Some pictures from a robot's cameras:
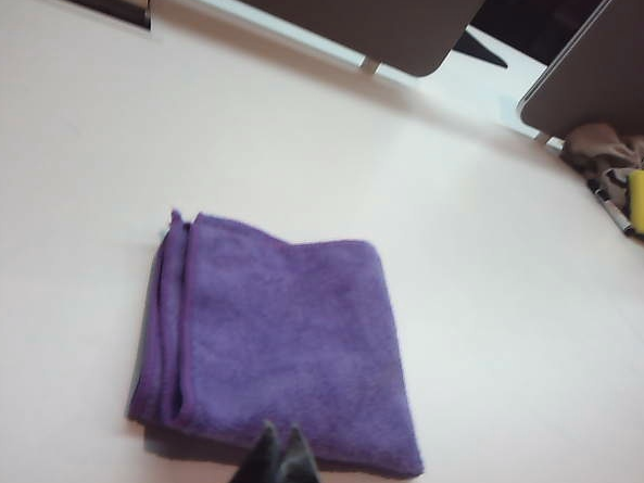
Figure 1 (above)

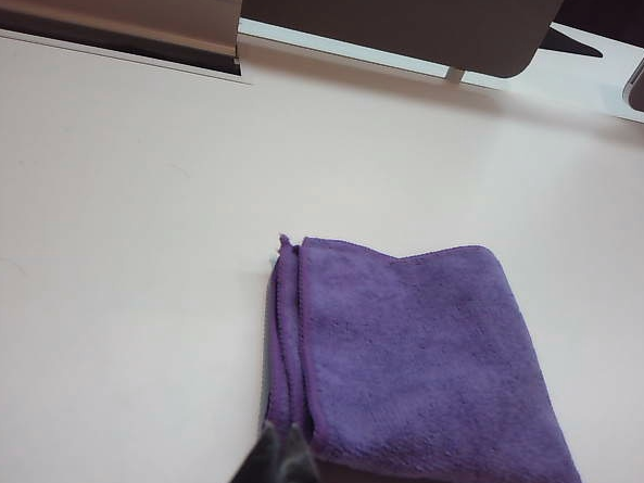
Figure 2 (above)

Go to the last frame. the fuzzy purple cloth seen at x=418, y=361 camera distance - 0.245 m
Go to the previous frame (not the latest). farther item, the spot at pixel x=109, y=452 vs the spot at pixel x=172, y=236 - The spot at pixel x=172, y=236
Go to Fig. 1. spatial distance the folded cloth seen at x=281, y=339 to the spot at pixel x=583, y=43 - 0.771 m
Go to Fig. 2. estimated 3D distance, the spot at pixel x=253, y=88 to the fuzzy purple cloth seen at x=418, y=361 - 0.358 m
